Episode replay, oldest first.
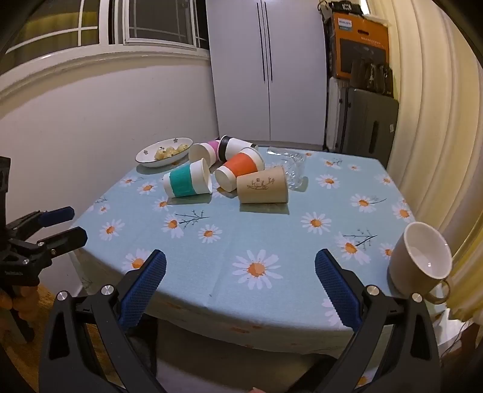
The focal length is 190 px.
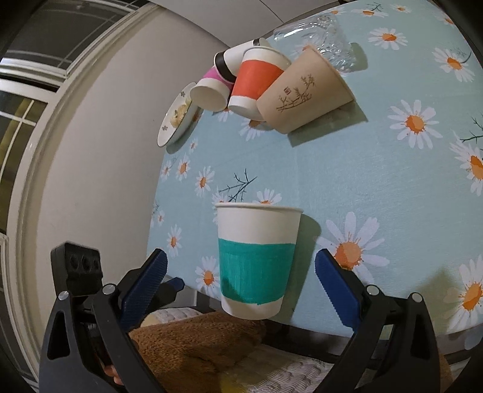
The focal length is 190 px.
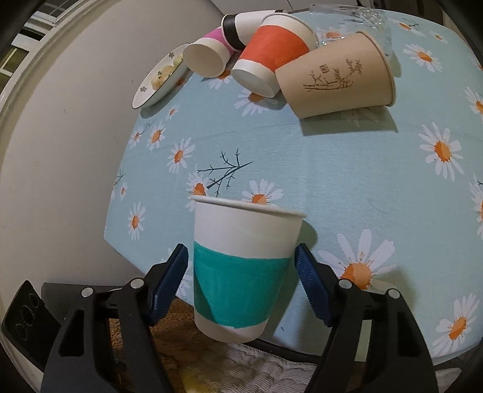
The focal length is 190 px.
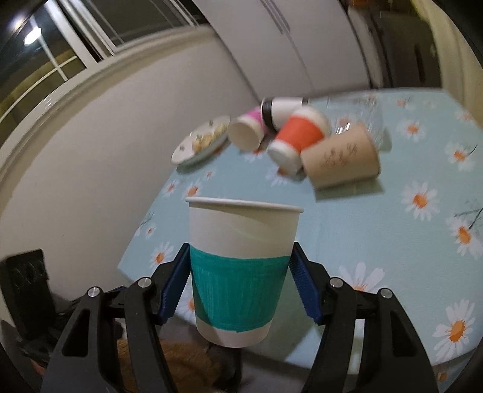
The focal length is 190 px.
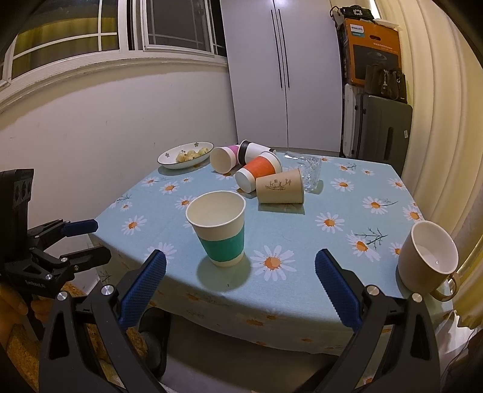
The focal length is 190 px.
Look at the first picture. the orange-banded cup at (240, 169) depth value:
36.8 cm
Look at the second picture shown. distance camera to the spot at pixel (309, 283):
14.3 cm
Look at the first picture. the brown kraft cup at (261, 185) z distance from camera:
31.3 cm
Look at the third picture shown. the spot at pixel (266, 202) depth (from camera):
15.9 cm
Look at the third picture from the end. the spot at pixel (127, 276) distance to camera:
64.7 cm
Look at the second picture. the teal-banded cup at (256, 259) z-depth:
12.9 cm
